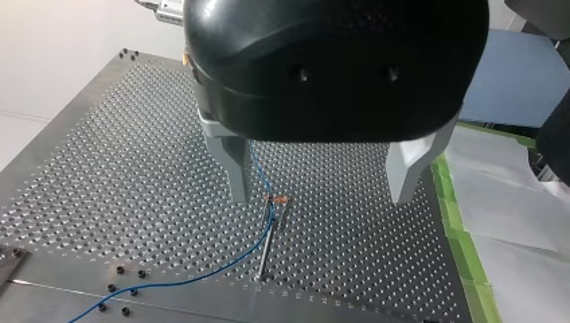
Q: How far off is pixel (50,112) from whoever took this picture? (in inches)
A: 71
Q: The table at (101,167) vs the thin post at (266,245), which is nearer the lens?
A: thin post
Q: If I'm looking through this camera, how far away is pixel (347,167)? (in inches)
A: 34
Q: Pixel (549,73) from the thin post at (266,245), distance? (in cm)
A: 118
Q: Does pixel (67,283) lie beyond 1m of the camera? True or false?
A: false
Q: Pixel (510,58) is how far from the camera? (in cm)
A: 133
